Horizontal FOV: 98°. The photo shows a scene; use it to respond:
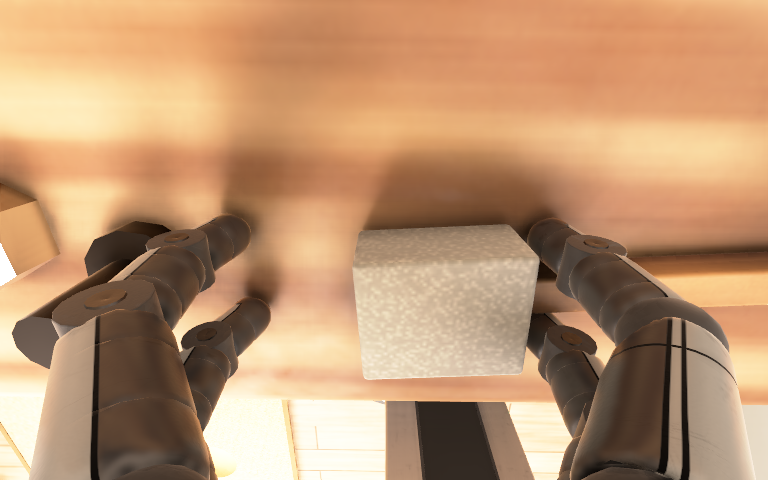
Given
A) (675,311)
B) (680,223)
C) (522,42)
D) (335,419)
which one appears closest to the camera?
(675,311)

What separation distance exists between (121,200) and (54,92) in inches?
1.55

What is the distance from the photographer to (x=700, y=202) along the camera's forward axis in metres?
0.129

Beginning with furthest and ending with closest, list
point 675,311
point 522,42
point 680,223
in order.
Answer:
point 680,223, point 522,42, point 675,311

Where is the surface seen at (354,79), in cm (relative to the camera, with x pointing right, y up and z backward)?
(-1.0, 5.3, -11.2)

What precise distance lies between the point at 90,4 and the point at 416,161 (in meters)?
0.113

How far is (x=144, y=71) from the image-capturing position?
11.1cm

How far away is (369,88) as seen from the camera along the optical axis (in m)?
0.113

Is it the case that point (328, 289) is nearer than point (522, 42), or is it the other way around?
point (522, 42)

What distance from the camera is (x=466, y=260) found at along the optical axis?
0.106 m

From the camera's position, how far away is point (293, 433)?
1.359 m

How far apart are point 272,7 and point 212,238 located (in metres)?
0.075

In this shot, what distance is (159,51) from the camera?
0.357 ft

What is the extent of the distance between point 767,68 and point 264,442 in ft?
5.371

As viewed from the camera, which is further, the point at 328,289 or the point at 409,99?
the point at 328,289

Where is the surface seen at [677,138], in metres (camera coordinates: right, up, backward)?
(0.104, 0.036, -0.119)

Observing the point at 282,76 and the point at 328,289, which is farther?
the point at 328,289

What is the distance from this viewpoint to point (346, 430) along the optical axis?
135.1 centimetres

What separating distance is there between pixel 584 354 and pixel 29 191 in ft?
0.686

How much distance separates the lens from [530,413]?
1.308 m

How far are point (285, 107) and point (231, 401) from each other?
142.5 cm

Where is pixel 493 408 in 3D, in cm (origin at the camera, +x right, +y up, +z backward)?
(24.5, -37.6, -75.1)

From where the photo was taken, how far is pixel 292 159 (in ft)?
0.402
